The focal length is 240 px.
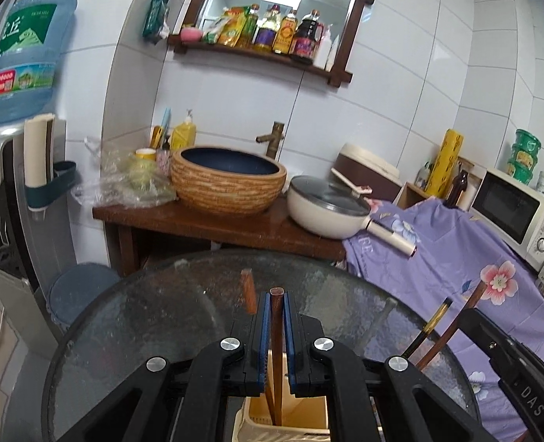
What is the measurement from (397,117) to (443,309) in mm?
1101

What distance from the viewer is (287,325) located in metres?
0.092

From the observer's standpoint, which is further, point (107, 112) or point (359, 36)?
point (359, 36)

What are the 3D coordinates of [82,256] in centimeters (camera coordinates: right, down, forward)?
(-73.8, 12.3, 71.1)

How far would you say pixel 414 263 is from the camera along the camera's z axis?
2.184 feet

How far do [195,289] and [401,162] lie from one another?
3.741 feet

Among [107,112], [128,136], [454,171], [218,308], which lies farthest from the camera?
[454,171]

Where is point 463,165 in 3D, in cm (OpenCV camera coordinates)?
(90.7, -28.6, 85.9)

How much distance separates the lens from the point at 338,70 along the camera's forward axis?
2.766 ft

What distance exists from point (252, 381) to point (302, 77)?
1.064 m

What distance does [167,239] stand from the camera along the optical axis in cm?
84.1

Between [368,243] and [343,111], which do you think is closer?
[368,243]

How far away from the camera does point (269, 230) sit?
2.331 feet

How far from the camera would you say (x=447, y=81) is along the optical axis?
0.878 m

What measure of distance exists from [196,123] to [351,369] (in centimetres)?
104.9

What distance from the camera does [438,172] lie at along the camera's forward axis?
37.45 inches

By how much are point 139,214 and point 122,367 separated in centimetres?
46.7

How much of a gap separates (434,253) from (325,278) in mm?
483

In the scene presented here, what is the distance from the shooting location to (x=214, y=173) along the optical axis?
611mm

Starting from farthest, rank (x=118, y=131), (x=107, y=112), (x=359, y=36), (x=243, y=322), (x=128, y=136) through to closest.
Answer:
(x=359, y=36), (x=128, y=136), (x=118, y=131), (x=107, y=112), (x=243, y=322)

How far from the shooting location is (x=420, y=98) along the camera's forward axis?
3.062 ft

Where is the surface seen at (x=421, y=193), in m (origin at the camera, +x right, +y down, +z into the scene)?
(0.741, -0.149, 1.028)

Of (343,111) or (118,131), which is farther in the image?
(343,111)
